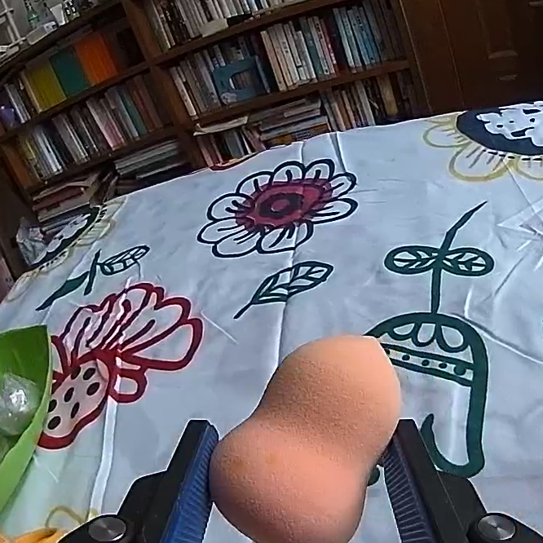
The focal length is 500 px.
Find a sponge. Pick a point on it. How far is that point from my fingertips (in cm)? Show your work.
Where the fingertips would meet: pixel (309, 439), depth ≈ 12.9 cm
Sponge: pixel (290, 473), depth ≈ 9.4 cm
Ahead = object depth − fingertip depth = 9.4 − 12.9 = -3.5 cm
Right of the fingertips ≈ -0.4 cm
Down from the fingertips ≈ -0.3 cm
Distance = √(ahead² + right² + down²) = √((-3.5)² + (-0.4)² + (-0.3)²) = 3.5 cm
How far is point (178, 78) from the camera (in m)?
1.55
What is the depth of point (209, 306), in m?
0.35
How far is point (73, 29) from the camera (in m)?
1.46
